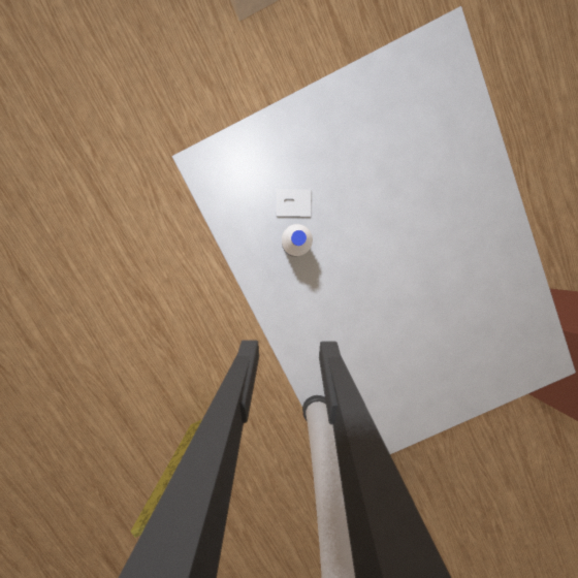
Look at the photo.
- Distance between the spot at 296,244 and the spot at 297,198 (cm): 22.1
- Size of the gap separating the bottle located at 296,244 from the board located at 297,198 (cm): 4.0
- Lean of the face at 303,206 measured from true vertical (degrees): 90
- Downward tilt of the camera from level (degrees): 82
